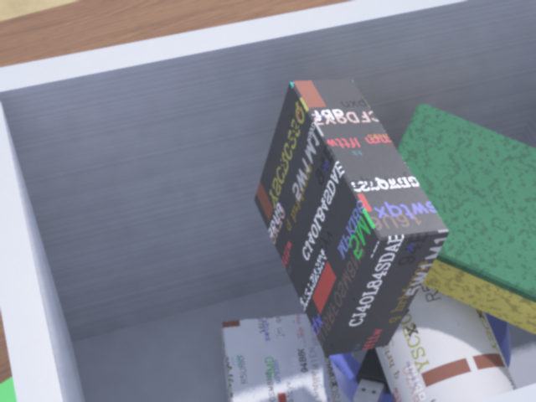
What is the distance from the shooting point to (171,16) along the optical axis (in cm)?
69.0

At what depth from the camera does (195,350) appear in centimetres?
51.0

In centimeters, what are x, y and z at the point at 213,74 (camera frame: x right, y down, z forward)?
(-2.3, -5.4, 36.6)

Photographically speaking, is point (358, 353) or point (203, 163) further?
point (358, 353)

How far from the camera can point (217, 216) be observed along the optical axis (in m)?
0.453

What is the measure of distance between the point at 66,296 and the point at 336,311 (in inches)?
7.78

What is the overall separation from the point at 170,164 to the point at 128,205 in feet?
0.109

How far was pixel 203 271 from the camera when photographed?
1.622 feet

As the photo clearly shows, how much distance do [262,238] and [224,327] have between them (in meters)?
0.056

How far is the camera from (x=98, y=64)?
0.346 m

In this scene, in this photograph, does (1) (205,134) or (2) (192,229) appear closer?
(1) (205,134)

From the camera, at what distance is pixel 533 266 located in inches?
13.80

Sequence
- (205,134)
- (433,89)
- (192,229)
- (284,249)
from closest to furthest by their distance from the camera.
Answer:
(284,249), (205,134), (433,89), (192,229)

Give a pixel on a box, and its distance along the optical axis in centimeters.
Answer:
[346,216], 31.1 centimeters

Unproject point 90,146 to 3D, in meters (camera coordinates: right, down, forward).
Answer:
(-0.079, -0.024, 0.377)

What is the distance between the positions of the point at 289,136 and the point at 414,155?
6.1cm

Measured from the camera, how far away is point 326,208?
1.068 feet

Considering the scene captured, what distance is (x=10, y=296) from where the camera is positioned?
281 mm
